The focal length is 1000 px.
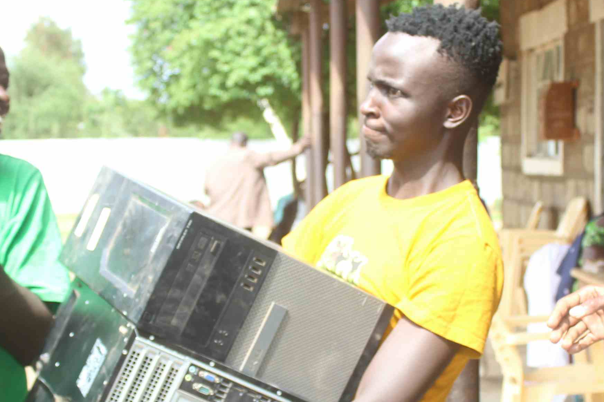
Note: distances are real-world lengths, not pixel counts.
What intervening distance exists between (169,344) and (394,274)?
1.41 ft

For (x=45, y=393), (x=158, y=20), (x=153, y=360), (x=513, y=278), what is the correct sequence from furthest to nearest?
(x=158, y=20) → (x=513, y=278) → (x=45, y=393) → (x=153, y=360)

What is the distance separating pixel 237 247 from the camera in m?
1.71

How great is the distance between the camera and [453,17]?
203 cm

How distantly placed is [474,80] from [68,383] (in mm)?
984

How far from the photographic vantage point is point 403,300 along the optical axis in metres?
1.77

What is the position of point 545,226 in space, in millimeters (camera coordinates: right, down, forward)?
(2195, 229, 8934)

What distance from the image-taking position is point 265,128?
128 ft

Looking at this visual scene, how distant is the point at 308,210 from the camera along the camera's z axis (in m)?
11.3

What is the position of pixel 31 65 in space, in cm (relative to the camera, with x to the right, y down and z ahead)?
(-1347, -672, 5070)

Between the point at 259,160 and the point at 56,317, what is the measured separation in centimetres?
923

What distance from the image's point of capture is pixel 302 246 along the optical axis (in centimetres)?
209

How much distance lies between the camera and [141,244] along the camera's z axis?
176 centimetres

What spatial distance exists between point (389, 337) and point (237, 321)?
27 cm

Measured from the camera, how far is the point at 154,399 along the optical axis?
5.50 ft

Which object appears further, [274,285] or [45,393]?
[45,393]

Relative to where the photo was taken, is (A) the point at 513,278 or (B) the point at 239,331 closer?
(B) the point at 239,331

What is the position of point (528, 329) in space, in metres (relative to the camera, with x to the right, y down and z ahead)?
(1.48, 0.84, 6.45)

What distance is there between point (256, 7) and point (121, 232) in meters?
16.1

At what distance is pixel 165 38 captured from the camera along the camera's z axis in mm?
19526

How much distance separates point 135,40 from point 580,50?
44.8ft

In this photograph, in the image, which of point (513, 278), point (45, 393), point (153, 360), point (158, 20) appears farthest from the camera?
point (158, 20)
